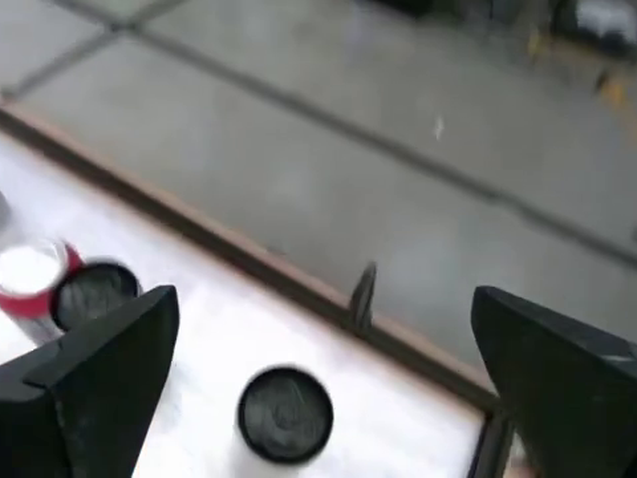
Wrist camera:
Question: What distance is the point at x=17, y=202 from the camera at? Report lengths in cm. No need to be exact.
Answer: 46 centimetres

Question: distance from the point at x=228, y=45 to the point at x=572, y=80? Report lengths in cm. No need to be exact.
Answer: 197 centimetres

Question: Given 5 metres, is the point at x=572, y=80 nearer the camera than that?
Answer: Yes

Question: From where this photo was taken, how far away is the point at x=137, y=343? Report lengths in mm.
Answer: 78 millimetres

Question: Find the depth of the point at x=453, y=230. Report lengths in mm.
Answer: 1734 millimetres

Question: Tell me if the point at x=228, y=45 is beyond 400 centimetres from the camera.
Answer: No

